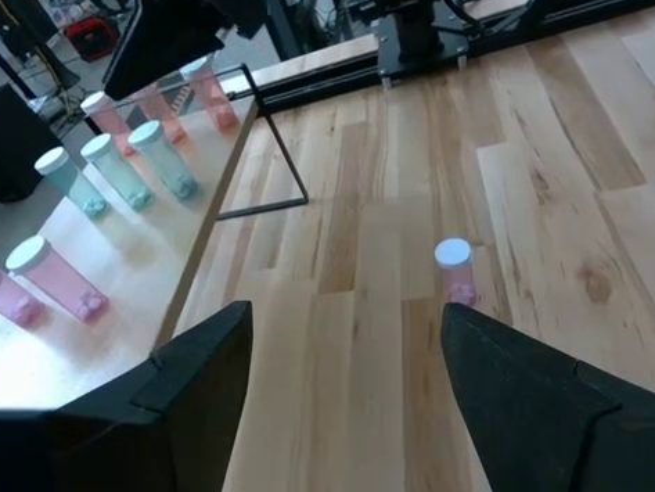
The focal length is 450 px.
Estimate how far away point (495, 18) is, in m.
0.63
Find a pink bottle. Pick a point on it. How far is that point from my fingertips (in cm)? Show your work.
Where the fingertips would meet: at (356, 324), depth: about 11.0 cm
Pink bottle: at (36, 262), depth: about 27.3 cm
Forward = object depth - fingertip depth = 27.3 - 11.0 = 16.3 cm
Right of the fingertips: about -18.1 cm
Down from the fingertips: about -0.9 cm
Straight-line distance = sqrt(forward^2 + right^2 + down^2) = sqrt(16.3^2 + (-18.1)^2 + (-0.9)^2) = 24.4 cm
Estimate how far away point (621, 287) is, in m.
0.34
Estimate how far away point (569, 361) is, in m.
0.07
